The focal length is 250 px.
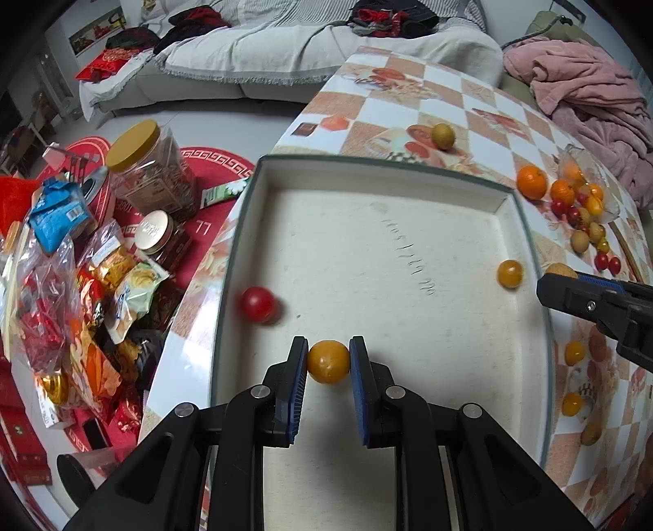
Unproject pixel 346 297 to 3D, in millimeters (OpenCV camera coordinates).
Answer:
(11, 12, 159)

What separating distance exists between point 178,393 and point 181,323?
51 millimetres

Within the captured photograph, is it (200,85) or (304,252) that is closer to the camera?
(304,252)

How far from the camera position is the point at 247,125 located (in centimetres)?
102.0

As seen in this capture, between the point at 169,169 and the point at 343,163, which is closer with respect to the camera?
the point at 343,163

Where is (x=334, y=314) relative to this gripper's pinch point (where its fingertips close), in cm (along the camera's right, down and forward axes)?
(0.4, -1.3, 2.5)

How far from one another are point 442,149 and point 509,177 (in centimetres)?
8.8

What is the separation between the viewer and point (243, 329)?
0.15 meters

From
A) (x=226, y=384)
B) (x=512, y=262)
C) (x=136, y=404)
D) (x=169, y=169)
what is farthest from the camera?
(x=169, y=169)

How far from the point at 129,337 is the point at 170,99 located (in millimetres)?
1497

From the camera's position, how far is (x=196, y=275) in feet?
0.56

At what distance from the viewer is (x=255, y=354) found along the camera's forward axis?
0.477 feet

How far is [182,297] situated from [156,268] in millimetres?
58

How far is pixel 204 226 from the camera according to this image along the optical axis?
0.41 m

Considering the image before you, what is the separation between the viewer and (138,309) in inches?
10.29

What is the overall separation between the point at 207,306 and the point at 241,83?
3.672 feet

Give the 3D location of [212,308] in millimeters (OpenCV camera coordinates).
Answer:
(-80, 20, 160)

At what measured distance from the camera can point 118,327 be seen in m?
0.24

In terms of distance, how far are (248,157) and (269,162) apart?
3.079ft

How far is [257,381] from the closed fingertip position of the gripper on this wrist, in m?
0.05

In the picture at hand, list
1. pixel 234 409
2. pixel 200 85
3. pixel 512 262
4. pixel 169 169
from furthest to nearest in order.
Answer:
1. pixel 200 85
2. pixel 169 169
3. pixel 512 262
4. pixel 234 409

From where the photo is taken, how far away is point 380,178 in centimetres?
17.7

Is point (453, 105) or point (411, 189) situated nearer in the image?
point (411, 189)

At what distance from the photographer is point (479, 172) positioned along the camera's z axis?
0.700 feet

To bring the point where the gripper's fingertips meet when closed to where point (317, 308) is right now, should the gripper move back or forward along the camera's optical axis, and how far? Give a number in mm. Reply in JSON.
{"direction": "forward", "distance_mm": 26}

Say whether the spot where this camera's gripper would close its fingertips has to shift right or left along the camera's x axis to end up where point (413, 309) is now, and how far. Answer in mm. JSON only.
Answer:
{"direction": "right", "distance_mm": 55}

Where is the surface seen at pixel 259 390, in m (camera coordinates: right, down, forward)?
(-0.024, 0.039, 0.080)
